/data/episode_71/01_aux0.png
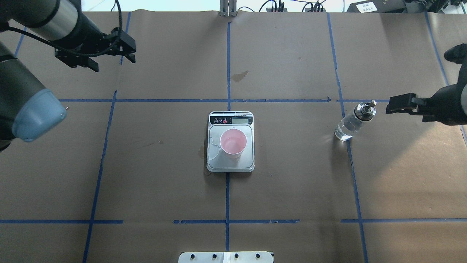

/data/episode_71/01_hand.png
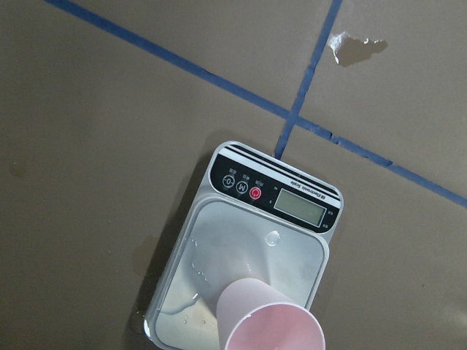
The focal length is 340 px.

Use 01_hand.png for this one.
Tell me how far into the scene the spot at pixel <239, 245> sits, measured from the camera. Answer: 0.364 m
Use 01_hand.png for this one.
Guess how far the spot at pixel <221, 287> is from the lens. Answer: 0.357 m
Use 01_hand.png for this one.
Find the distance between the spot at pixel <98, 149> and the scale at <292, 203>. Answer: 0.211 m
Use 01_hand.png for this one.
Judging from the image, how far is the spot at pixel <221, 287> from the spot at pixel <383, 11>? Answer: 0.378 m
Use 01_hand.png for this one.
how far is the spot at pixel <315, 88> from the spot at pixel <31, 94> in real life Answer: 0.297 m
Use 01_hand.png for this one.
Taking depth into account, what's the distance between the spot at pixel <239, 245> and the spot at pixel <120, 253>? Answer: 0.123 m
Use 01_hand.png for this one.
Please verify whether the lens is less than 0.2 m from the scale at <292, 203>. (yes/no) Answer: no
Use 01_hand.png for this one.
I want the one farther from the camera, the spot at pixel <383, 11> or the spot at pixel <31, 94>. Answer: the spot at pixel <383, 11>
